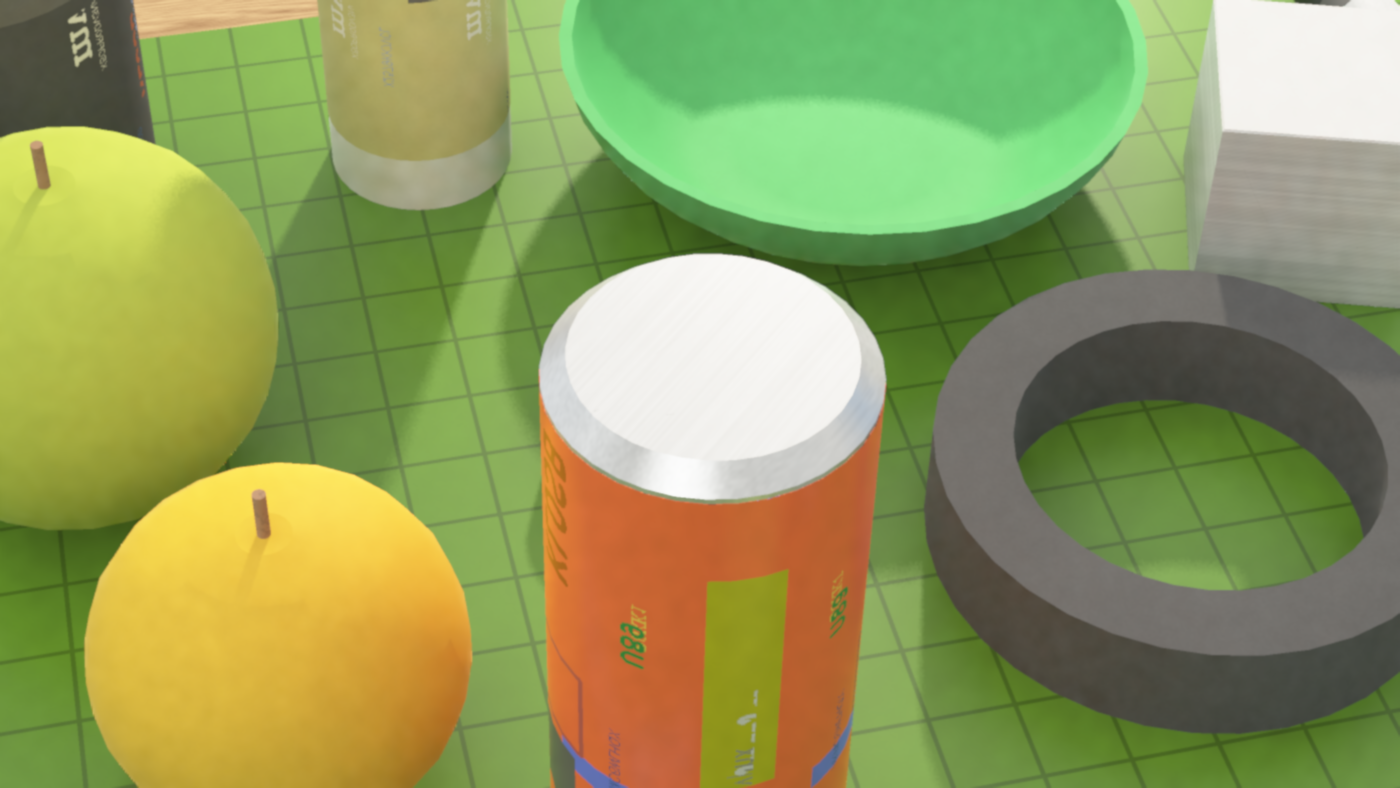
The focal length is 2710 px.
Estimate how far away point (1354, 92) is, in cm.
59.8
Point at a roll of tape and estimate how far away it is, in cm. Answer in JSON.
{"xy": [1123, 615], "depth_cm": 52.2}
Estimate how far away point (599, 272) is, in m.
0.62
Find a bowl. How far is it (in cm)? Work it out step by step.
Location: (857, 114)
Endpoints: (591, 133), (1125, 133)
Span in pixels = 1125 - 591 = 534 px
Actual span ≈ 12.0 cm
Distance from the camera = focal length · actual span / span in pixels = 2710 · 12.0 / 534 = 60.9 cm
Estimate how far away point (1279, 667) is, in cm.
51.9
